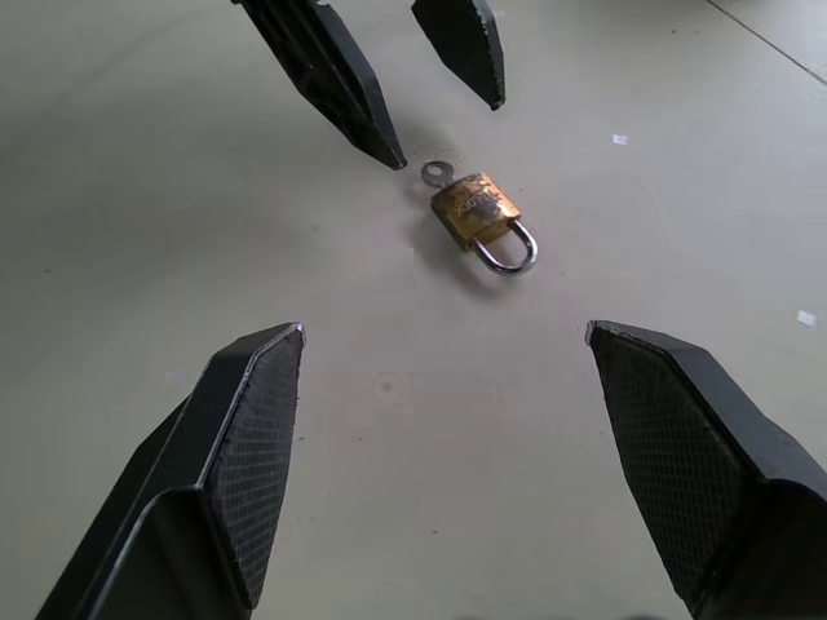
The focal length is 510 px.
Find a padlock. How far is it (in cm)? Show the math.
Location: (472, 207)
Edge pixels: (452, 236), (505, 196)
Apparent span = sqrt((505 - 452)**2 + (236 - 196)**2) = 66 px
Real span ~ 2.4 cm
Depth = focal length * real span / apparent span = 510 * 2.4 / 66 = 18.5 cm
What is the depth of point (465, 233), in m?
0.18
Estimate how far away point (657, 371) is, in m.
0.08
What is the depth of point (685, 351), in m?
0.07
